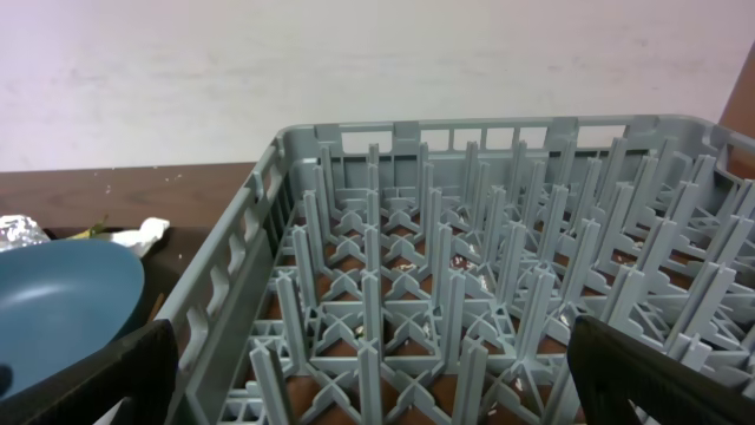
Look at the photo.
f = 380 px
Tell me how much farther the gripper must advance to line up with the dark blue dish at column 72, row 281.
0.212 m
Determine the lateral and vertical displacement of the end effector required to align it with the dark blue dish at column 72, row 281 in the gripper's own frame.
0.274 m to the left / 0.130 m down
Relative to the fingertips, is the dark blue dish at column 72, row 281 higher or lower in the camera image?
higher
